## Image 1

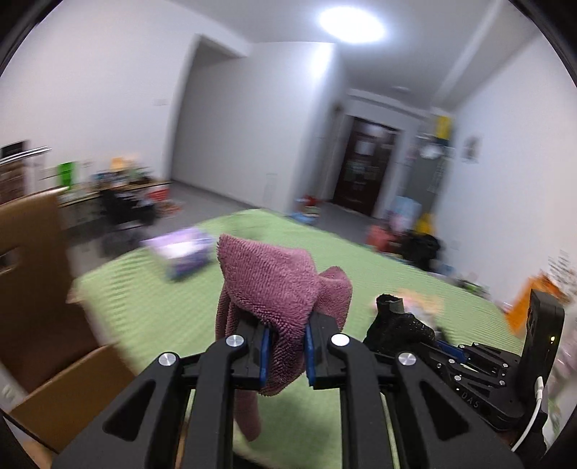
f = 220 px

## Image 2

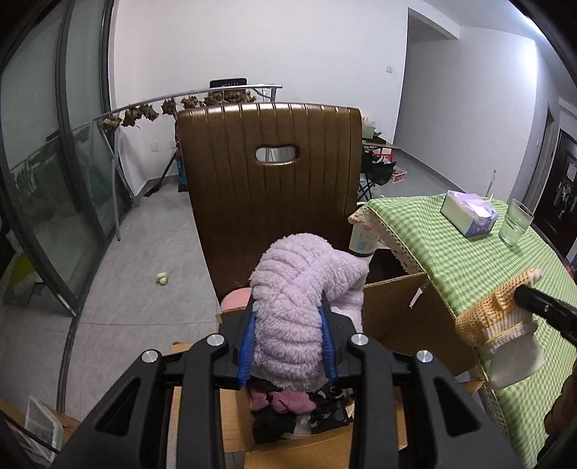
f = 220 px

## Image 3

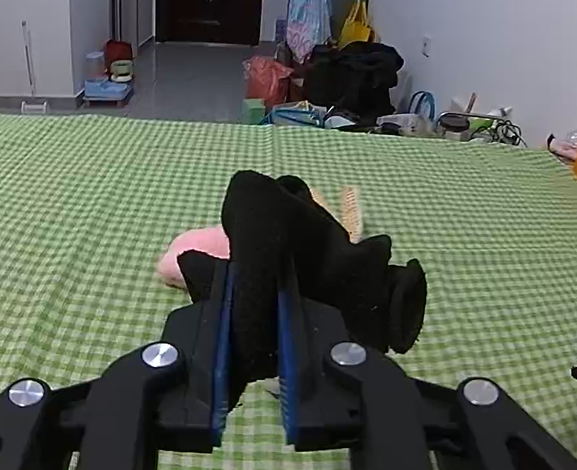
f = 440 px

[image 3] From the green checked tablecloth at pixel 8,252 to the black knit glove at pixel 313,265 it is 0.40 meters.
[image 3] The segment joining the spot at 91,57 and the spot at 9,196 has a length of 2.69 meters.
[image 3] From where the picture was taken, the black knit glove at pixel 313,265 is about 0.12 meters away.
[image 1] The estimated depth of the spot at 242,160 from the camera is 3.11 meters.
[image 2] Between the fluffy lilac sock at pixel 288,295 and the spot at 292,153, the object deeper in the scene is the spot at 292,153.
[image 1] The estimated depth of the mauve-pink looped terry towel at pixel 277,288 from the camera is 0.10 meters.
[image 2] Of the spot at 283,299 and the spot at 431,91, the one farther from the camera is the spot at 431,91.
